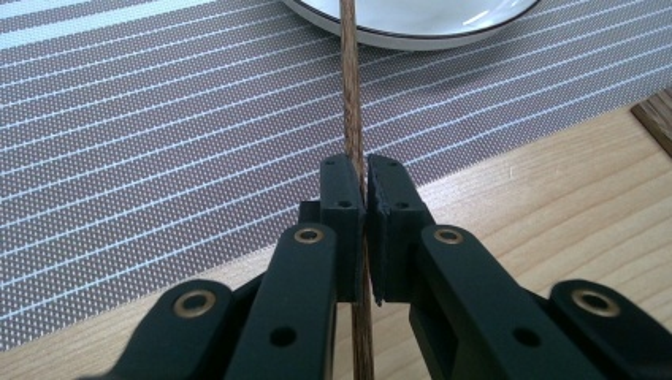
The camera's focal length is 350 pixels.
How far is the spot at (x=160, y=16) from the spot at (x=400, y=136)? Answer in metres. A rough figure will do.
0.15 metres.

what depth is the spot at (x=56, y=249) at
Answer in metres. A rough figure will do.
0.14 metres.

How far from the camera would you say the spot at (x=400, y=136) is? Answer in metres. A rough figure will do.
0.17 metres.

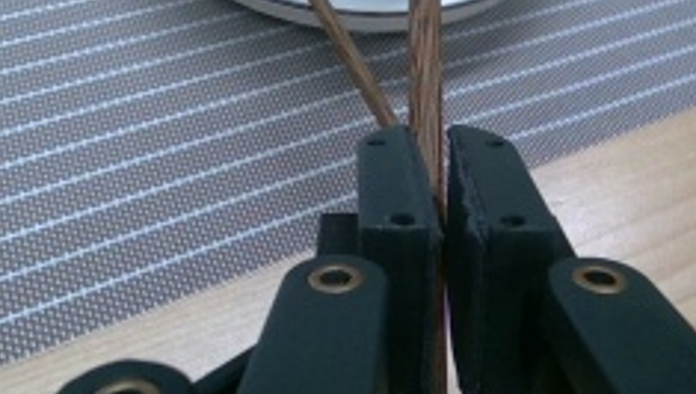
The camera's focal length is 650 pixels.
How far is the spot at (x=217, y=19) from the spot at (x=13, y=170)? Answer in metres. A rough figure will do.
0.09 metres.

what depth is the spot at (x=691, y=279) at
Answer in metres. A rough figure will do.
0.21 metres.

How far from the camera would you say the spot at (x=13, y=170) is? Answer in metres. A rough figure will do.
0.21 metres.

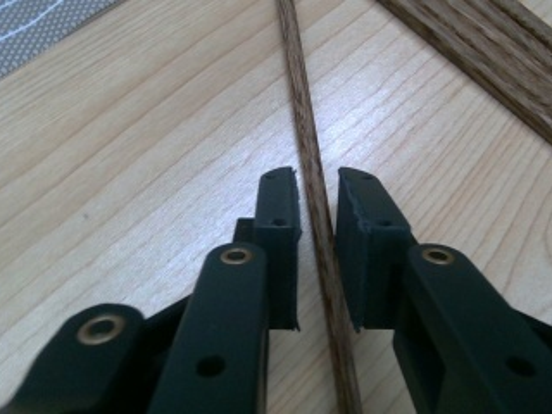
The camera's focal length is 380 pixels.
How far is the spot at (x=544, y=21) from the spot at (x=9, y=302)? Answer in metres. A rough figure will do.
0.20 metres.

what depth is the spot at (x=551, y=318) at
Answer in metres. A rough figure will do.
0.10 metres.

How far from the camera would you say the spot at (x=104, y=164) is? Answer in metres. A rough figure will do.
0.12 metres.

